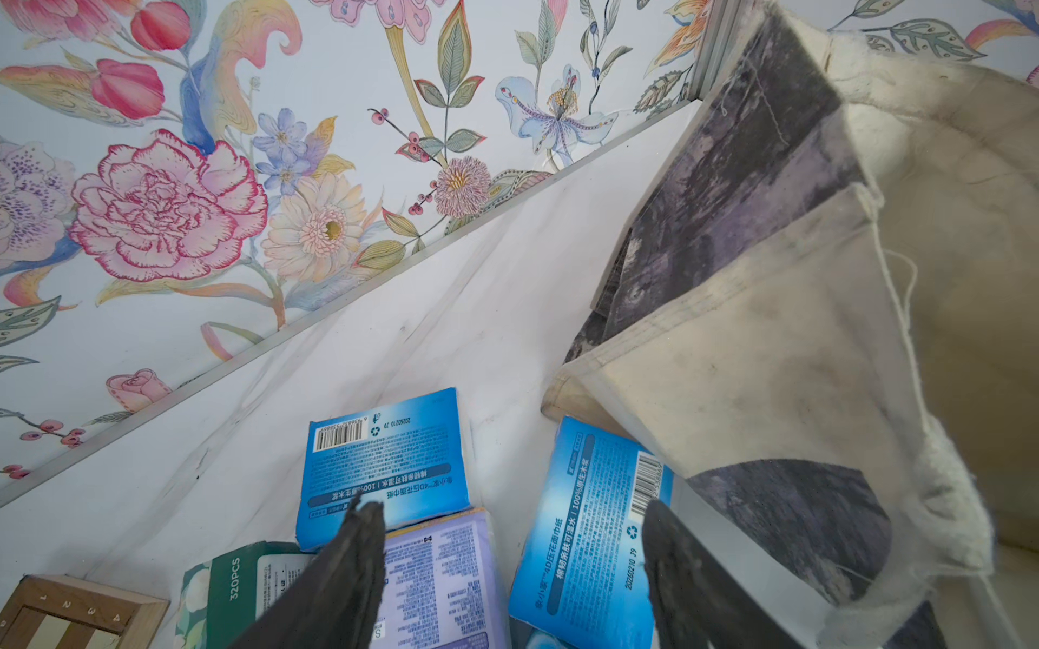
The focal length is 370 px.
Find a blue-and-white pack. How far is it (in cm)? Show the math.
Location: (391, 451)
Endpoints: (302, 489), (469, 447)
Apparent span = √((469 − 302)² + (489 − 447)²) = 172 px
Physical span ≈ 13.4 cm
Distance from the camera = focal length × physical span / apparent span = 370 × 13.4 / 172 = 28.8 cm
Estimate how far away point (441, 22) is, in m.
0.377
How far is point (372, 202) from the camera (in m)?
0.453
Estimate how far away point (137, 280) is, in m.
0.361
